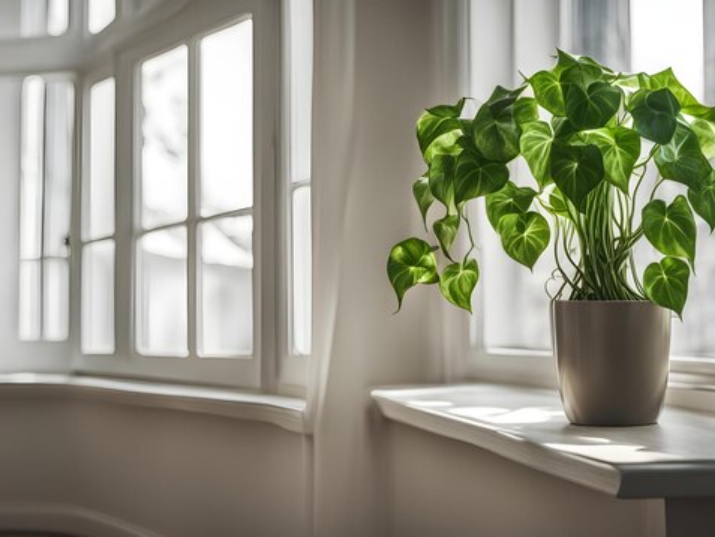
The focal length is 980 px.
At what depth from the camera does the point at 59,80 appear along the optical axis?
399cm

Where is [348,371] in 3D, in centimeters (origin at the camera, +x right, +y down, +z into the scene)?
(-2, 22, 211)

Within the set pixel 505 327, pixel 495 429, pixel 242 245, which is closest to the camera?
pixel 495 429

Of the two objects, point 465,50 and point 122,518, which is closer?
point 465,50

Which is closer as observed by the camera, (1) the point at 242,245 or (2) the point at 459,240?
(2) the point at 459,240

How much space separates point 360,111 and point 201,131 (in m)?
1.12

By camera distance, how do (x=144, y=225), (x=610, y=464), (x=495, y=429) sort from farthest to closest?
1. (x=144, y=225)
2. (x=495, y=429)
3. (x=610, y=464)

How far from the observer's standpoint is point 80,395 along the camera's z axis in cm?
357

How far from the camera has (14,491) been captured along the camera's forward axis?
3.83m

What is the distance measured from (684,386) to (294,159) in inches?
58.4

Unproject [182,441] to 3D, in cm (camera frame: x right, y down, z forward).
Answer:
(-54, 53, 302)

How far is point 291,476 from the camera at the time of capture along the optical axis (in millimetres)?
2448

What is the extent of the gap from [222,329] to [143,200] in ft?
2.39

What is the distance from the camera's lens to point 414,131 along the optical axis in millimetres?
2206

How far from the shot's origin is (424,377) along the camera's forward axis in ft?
7.16

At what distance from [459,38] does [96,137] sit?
2057mm

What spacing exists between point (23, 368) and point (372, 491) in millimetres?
2398

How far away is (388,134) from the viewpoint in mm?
2177

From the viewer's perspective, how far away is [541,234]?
144cm

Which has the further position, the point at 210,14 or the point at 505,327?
the point at 210,14

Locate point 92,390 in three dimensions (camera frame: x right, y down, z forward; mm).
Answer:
(-934, 430, 3450)

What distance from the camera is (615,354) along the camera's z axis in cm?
133

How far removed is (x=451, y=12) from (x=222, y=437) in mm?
1358
